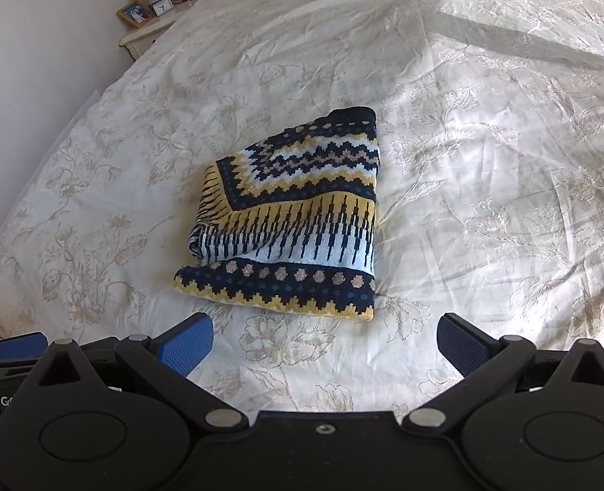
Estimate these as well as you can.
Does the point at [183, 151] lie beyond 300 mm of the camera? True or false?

true

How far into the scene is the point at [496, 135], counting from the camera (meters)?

0.338 m

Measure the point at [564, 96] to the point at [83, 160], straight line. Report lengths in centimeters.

82.4 cm

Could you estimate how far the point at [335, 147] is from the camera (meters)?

0.344 m

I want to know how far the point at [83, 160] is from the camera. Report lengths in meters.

0.576 m

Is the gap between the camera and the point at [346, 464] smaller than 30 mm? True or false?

false

